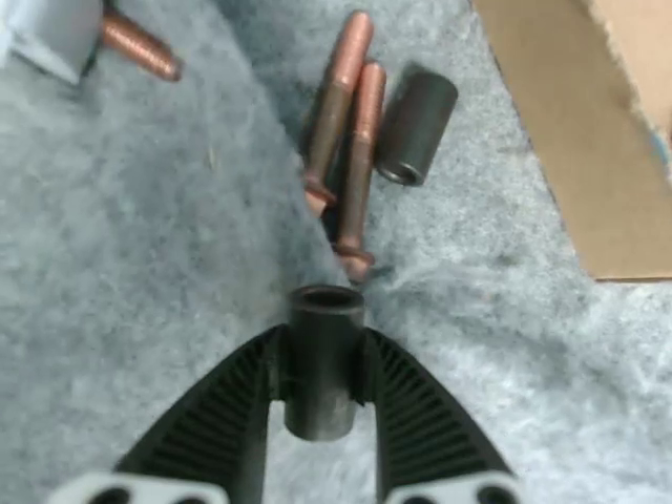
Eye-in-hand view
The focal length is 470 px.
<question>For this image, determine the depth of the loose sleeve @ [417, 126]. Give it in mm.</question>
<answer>156 mm</answer>
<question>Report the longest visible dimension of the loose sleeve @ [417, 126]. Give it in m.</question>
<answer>0.039 m</answer>
